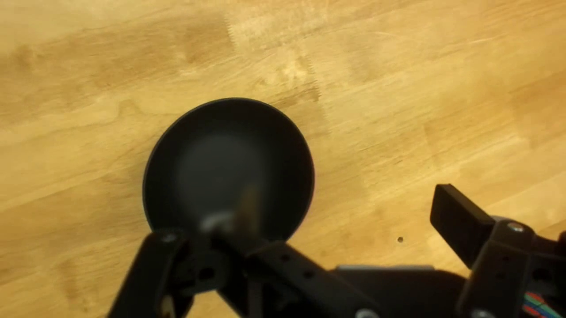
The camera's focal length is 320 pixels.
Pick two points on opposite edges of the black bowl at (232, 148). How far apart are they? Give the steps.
Real span ≈ 17.1 cm
Edges: (149, 159), (314, 174)
Span in the image = sqrt((314 - 149)^2 + (174 - 159)^2) = 166 px
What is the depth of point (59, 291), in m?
0.368
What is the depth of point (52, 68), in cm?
34.1
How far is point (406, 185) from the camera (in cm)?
44.4
